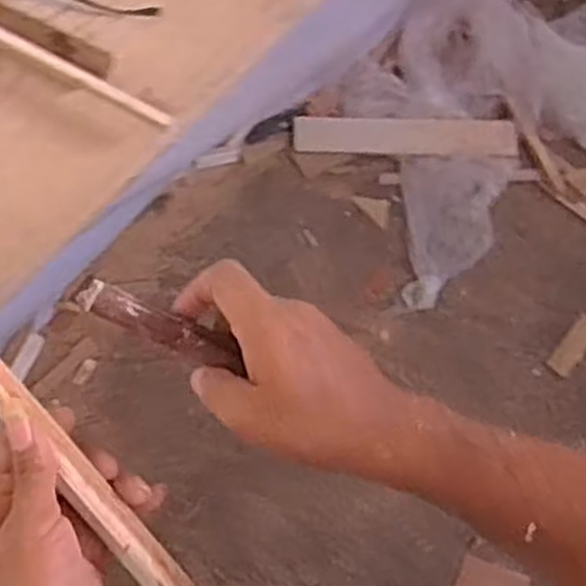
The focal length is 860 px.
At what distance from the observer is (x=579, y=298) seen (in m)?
1.746

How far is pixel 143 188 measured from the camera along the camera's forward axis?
5.334 ft

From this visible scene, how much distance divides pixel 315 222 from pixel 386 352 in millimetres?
290

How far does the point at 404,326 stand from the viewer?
1.677 metres

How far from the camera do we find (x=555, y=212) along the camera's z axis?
1781 mm

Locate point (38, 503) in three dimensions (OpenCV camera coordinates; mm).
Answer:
(-136, 112, 445)

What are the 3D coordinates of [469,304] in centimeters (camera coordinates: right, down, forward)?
(34.2, 2.5, 171.3)

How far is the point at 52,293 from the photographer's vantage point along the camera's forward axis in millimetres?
1547

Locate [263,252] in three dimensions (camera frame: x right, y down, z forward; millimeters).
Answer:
(-61, -77, 1680)

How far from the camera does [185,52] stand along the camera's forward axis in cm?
88.4

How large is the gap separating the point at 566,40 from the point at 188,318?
4.943ft

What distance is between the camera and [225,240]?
1665mm

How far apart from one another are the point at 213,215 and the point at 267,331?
1244mm

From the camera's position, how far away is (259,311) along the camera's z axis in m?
0.454

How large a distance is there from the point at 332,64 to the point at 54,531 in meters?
1.428

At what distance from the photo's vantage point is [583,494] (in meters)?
0.415

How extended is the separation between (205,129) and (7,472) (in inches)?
50.46
